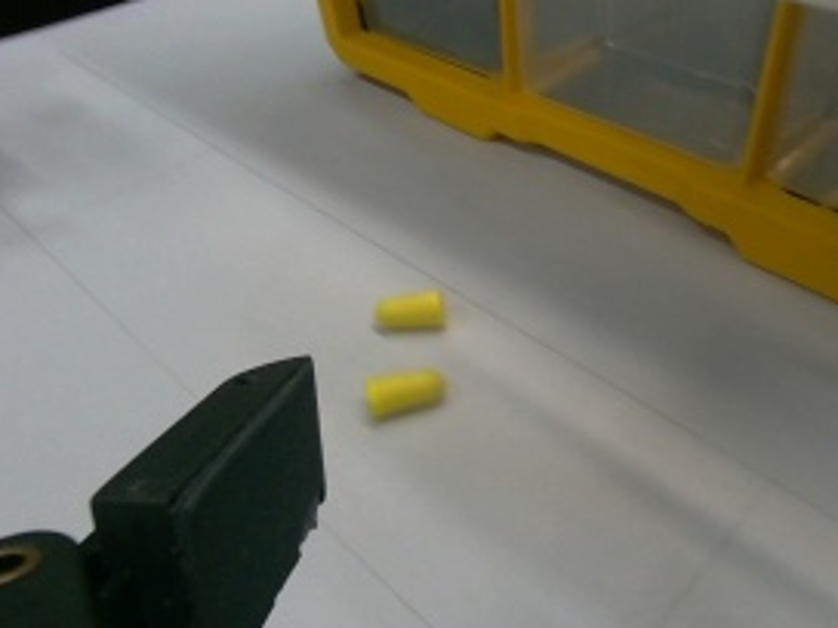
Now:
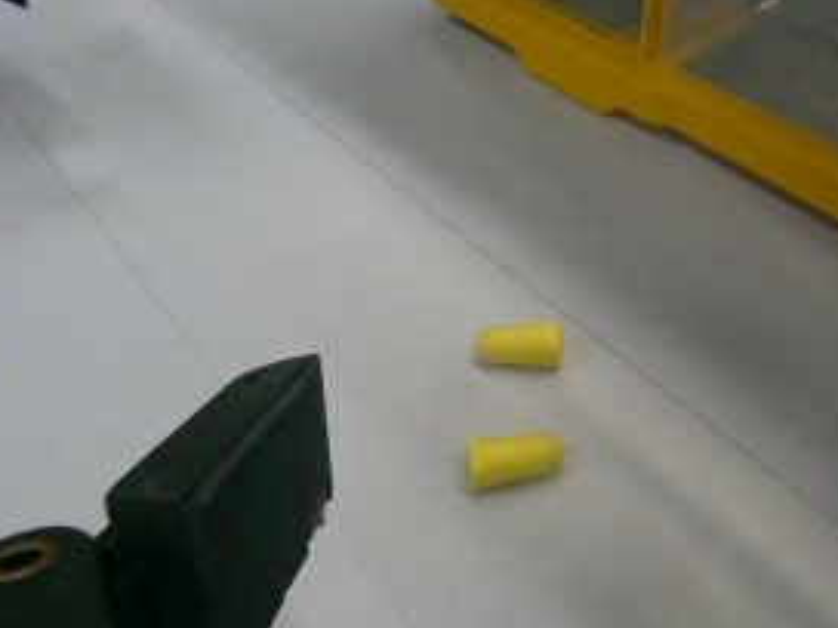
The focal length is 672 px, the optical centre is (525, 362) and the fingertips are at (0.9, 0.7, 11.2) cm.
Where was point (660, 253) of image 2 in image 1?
[529, 239]
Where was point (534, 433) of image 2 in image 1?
[419, 370]
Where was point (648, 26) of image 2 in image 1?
[508, 63]
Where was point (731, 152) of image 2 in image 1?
[586, 158]
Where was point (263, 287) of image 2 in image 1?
[197, 289]
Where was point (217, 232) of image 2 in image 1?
[155, 251]
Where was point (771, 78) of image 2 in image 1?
[610, 96]
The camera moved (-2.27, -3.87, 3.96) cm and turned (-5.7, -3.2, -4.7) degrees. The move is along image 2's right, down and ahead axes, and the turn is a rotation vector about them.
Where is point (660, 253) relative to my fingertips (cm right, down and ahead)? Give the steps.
Same point in image 1: (529, 239)
Lens distortion: small
Without the rotation = (529, 239) rotated by (5.7, 3.2, 4.7) degrees = (580, 170)
Parallax in y = 170 - 253 = -83 px
Pixels from centre = 170 - 362 = -192 px
Depth = (focal length · move down - pixels from centre · move ahead) / parallax = (672 · (-3.87) - (-192) · 3.96) / (-83) = (-2600.64 - (-760.32)) / (-83) = -1840.32 / (-83) = 22.2 cm
Right of the camera = (x - centre x) · depth / focal length = (660 - 525) · 22.2 / 672 = 4.5 cm
Down from the camera = (y - centre y) · depth / focal length = (253 - 362) · 22.2 / 672 = -3.6 cm
Offset = (right, down, depth) - fingertips = (4.5, -3.6, 22.2) - (0.9, 0.7, 11.2) = (3.6, -4.3, 11.0) cm
If I closed now, would that point be between the fingertips? no
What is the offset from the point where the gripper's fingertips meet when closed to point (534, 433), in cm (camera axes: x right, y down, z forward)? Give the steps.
Same point in image 1: (419, 370)
Lens distortion: small
Without the rotation = (419, 370) rotated by (5.7, 3.2, 4.7) degrees = (459, 296)
Parallax in y = 296 - 433 = -137 px
Pixels from centre = 296 - 362 = -66 px
Depth = (focal length · move down - pixels from centre · move ahead) / parallax = (672 · (-3.87) - (-66) · 3.96) / (-137) = (-2600.64 - (-261.36)) / (-137) = -2339.28 / (-137) = 17.1 cm
Right of the camera = (x - centre x) · depth / focal length = (534 - 525) · 17.1 / 672 = 0.2 cm
Down from the camera = (y - centre y) · depth / focal length = (433 - 362) · 17.1 / 672 = 1.8 cm
Offset = (right, down, depth) - fingertips = (0.2, 1.8, 17.1) - (0.9, 0.7, 11.2) = (-0.7, 1.1, 5.9) cm
If I closed now, would that point be between the fingertips? no
